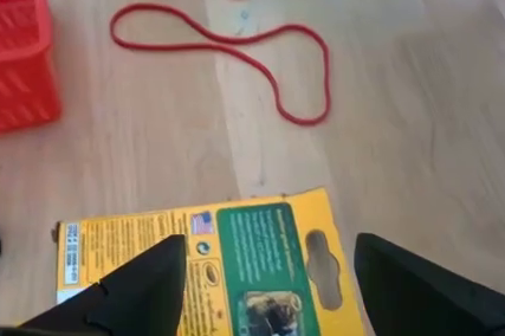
TCP approach distance the yellow packet near [212, 283]: 0.04 meters.
the yellow packet near [212, 283] left or right of hand: Left.
Wrist camera up/down from the gripper axis toward the yellow packet near [212, 283]: Down.
